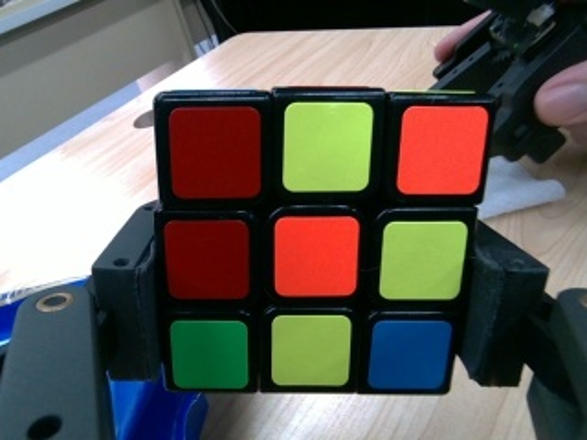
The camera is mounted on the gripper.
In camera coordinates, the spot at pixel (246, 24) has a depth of 1307 mm.
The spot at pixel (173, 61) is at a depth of 1763 mm.
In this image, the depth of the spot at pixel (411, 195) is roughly 76 mm.
